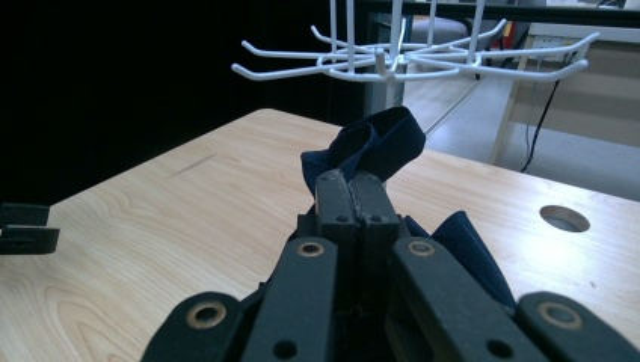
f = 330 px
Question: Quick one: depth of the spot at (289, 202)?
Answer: 41.9 centimeters

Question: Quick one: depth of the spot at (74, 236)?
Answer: 37.8 centimeters

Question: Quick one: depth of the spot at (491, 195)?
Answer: 42.5 centimeters

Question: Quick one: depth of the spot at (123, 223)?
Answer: 39.2 centimeters

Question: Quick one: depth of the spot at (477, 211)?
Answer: 39.6 centimeters

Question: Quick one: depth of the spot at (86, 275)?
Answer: 32.8 centimeters

